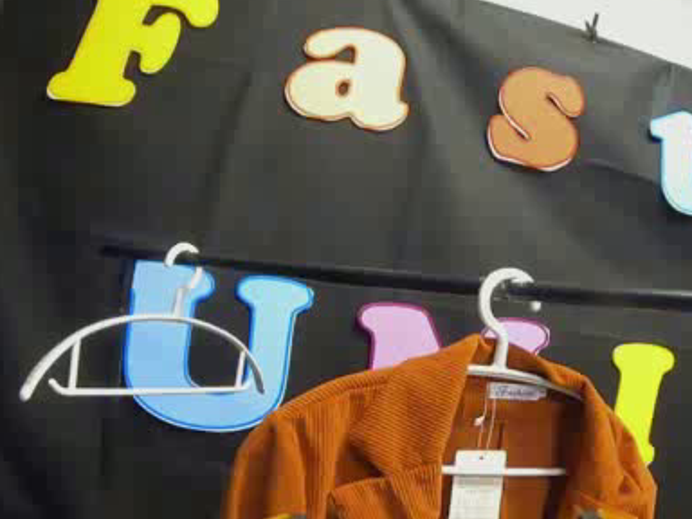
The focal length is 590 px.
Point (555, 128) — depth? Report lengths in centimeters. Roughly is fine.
109 cm
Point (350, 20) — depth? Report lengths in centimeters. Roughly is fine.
111 cm
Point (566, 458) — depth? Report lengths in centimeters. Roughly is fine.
46 cm
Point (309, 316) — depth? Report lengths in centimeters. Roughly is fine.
97 cm
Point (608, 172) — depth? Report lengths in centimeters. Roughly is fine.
108 cm
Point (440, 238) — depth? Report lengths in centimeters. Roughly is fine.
103 cm
